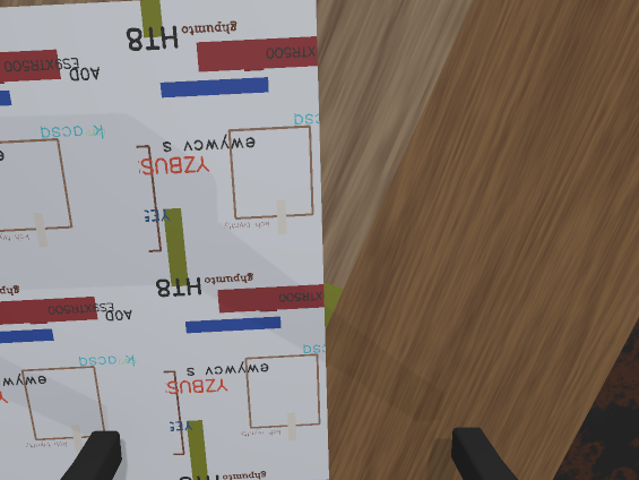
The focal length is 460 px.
Prompt: If I want the fingers aimed exactly at the sheet of paper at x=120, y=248, how do I shift them without going forward? No need to be exact.
Response: left by 5 centimetres and up by 6 centimetres

Prompt: If I want the fingers aimed exactly at the surface at x=205, y=217, how do I shift them without going forward? No need to be exact.
Response: left by 2 centimetres and up by 7 centimetres

Prompt: If I want the fingers aimed exactly at the surface at x=348, y=323, how do I shift them without going forward? No need to be exact.
Response: right by 2 centimetres and up by 4 centimetres

Prompt: If I want the fingers aimed exactly at the surface at x=127, y=459, how do I shift them without going forward? No need to be exact.
Response: left by 5 centimetres and down by 1 centimetre

